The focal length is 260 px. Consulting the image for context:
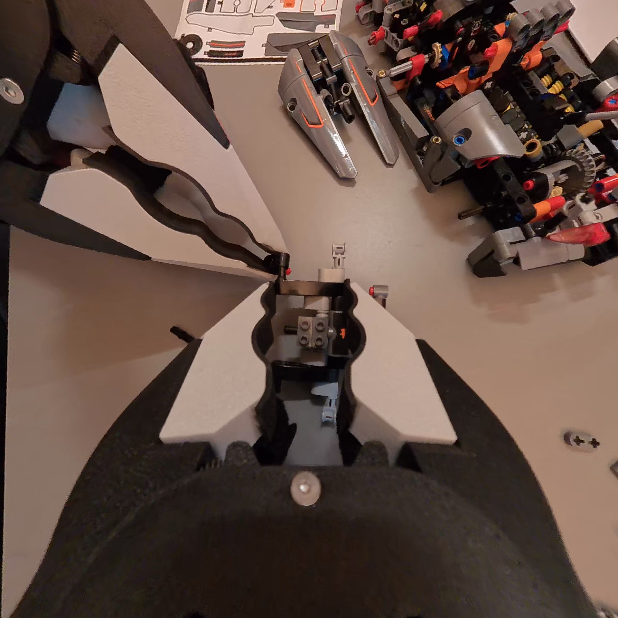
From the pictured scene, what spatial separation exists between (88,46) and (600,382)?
0.273 metres

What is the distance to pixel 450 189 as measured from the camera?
18.2 cm

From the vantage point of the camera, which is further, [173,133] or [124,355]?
[124,355]

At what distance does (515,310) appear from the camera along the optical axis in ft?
0.525

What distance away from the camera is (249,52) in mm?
225

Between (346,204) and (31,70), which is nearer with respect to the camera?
(31,70)

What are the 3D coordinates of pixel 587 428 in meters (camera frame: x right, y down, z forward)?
(0.154, 0.066, 0.143)

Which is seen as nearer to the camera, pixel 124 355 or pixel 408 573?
pixel 408 573

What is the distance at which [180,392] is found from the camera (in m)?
0.072

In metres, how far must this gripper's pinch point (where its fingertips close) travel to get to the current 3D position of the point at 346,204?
0.074

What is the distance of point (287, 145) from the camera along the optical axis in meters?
0.202

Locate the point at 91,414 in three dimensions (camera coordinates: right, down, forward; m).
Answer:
(-0.142, 0.069, 0.169)

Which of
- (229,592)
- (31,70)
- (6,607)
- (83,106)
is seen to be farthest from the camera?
(6,607)

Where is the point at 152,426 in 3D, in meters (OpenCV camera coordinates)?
(-0.038, 0.029, 0.064)

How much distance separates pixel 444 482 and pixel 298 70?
252 mm

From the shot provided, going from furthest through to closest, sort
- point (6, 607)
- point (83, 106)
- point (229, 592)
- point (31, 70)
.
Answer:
point (6, 607), point (83, 106), point (31, 70), point (229, 592)

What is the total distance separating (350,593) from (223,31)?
0.360 meters

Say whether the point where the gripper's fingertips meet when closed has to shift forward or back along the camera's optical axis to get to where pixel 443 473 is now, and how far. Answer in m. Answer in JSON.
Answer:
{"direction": "back", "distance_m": 0.097}

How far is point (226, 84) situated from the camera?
0.723ft

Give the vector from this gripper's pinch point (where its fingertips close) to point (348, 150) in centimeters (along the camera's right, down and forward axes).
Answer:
(2.9, -10.5, 4.4)

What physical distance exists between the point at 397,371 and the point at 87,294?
220mm

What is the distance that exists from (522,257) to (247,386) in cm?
15.2

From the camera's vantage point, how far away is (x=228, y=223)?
0.630 feet

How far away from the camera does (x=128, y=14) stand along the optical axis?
0.258 feet

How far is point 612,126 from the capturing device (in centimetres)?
15.0

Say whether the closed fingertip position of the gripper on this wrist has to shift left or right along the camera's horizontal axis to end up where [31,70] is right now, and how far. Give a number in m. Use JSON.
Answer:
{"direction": "left", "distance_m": 0.083}

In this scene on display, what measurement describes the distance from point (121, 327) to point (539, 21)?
30.2 cm
